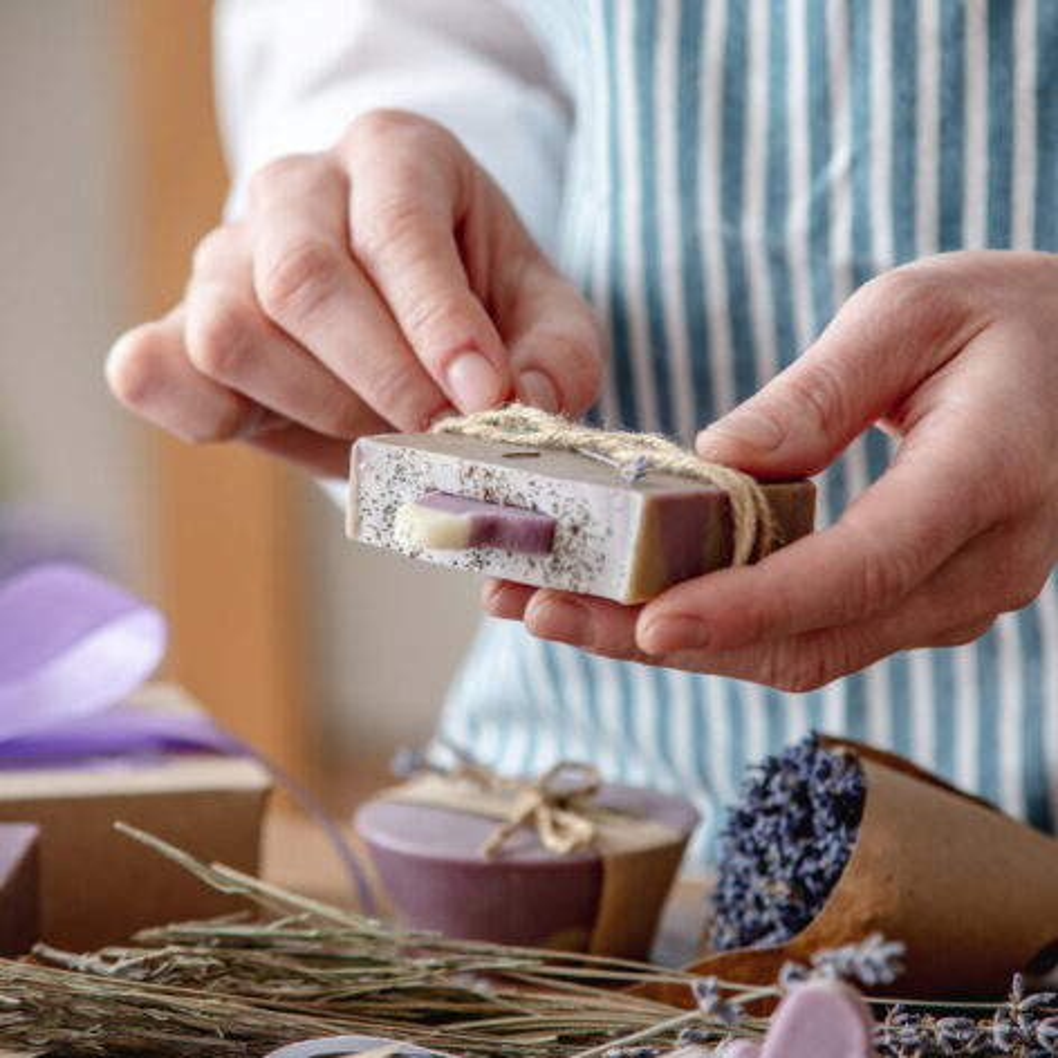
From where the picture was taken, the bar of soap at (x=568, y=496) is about 464 millimetres away.
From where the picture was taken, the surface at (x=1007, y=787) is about 671 millimetres away.
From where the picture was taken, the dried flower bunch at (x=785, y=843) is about 511 millimetres away.
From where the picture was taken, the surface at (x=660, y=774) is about 725 millimetres away.
